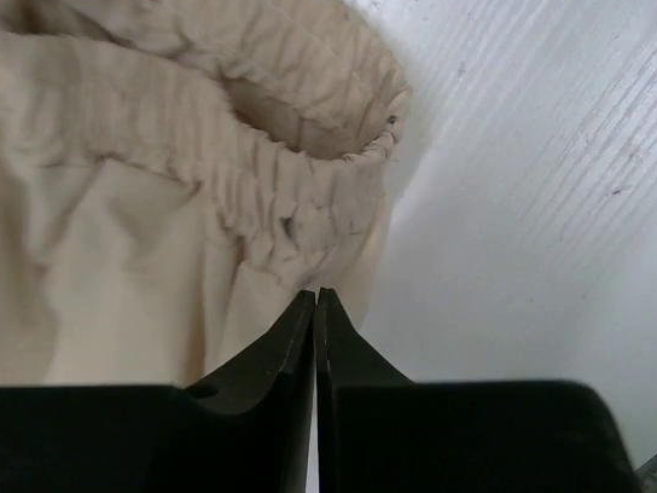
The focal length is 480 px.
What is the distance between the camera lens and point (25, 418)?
33 mm

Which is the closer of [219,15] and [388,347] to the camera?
[219,15]

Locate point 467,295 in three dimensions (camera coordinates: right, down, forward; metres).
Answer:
(0.054, 0.019, 0.185)

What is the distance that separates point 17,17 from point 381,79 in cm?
13.7

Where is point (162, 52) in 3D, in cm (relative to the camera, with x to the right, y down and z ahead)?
(-6.0, -7.0, 17.1)

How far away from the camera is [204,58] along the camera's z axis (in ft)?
0.553

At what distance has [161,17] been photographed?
0.164m

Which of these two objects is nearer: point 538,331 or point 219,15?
point 219,15

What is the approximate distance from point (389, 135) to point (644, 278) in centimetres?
10.4

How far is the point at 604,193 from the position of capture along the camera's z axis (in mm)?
159

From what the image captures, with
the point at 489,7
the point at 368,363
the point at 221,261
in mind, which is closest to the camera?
the point at 368,363

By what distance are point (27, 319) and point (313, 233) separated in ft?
0.482

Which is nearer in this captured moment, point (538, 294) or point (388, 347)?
point (538, 294)

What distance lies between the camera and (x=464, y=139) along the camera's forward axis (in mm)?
162

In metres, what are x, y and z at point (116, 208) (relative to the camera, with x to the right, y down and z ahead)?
(-0.084, -0.015, 0.190)

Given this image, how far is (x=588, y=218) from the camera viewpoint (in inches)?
6.41

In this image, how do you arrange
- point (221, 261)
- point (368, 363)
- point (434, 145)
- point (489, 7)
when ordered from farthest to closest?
point (221, 261)
point (434, 145)
point (489, 7)
point (368, 363)

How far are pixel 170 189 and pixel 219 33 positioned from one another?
2.43 inches

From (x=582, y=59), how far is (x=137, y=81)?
15.3 cm

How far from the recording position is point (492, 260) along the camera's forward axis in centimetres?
17.7

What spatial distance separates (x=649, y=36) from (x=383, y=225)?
10.1cm

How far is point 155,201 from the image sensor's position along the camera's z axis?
189 millimetres

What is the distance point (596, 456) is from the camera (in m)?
0.031
